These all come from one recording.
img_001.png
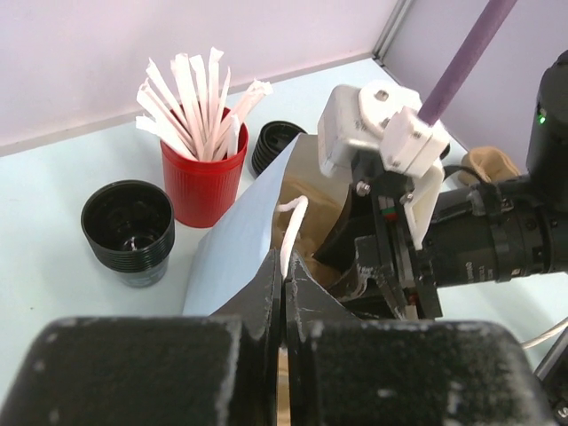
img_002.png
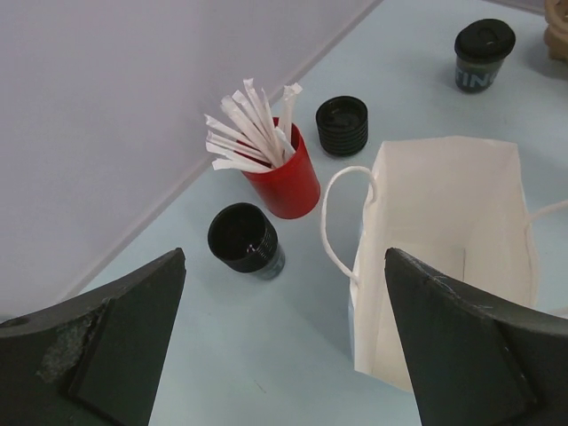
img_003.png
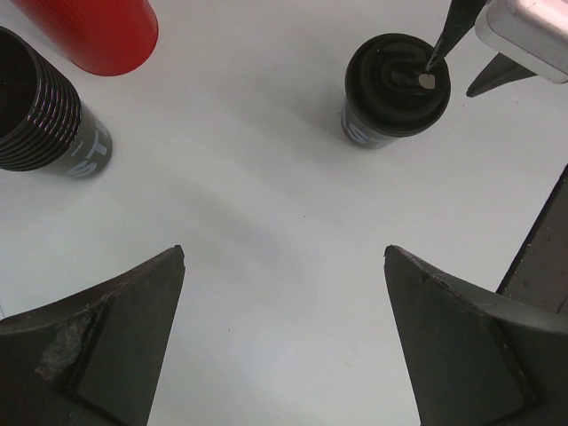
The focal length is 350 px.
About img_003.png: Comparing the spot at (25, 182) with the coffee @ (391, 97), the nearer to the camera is the coffee @ (391, 97).
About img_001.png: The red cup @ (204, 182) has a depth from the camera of 0.428 meters.
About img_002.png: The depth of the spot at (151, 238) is 0.687 meters.
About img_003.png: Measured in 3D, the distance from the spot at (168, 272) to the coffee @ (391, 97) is 0.225 meters.
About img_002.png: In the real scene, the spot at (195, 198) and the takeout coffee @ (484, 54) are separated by 0.571 meters, point to point.
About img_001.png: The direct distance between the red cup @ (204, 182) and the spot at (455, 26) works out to 0.713 meters.
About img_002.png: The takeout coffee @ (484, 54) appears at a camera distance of 0.549 meters.
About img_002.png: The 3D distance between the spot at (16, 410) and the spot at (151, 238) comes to 0.664 meters.
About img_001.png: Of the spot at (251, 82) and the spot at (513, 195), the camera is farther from the spot at (251, 82).
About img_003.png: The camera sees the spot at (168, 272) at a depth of 0.131 meters.
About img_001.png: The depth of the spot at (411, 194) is 0.147 meters.
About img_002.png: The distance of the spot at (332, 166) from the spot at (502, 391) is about 0.594 meters.
